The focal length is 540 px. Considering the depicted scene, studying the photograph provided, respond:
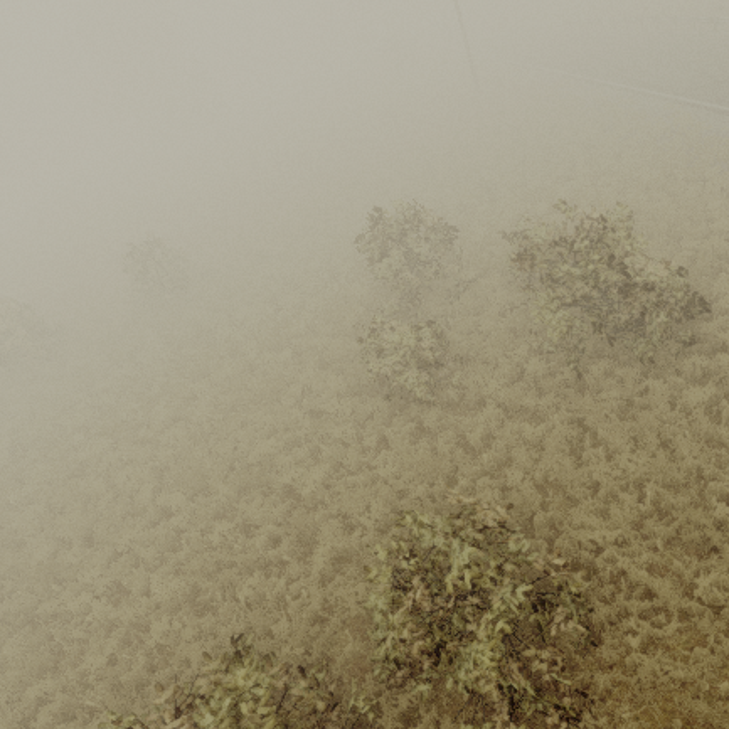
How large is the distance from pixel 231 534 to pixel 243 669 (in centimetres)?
560

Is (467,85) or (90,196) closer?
(467,85)

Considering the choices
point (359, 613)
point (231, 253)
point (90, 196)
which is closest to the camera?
point (359, 613)

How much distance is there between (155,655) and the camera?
10314 mm

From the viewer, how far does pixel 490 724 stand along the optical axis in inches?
274

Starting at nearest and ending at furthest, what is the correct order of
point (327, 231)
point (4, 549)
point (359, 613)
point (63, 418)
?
point (359, 613)
point (4, 549)
point (63, 418)
point (327, 231)

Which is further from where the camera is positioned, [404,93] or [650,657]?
[404,93]

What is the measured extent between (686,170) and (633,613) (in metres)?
15.4

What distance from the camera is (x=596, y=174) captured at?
1901 centimetres

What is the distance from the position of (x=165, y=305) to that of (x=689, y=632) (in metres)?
21.7

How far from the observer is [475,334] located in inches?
561

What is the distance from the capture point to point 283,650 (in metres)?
8.86

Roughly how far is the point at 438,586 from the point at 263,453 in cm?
725

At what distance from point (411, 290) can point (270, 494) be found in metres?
6.96

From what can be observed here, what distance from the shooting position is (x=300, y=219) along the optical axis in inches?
1054

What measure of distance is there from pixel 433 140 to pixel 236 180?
15095 millimetres

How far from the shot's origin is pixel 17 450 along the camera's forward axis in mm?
18647

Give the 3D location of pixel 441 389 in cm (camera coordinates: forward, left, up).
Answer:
(1337, -200, -63)

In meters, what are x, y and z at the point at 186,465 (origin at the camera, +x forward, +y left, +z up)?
(14.43, 4.43, -2.57)

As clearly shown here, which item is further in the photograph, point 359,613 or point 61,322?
point 61,322
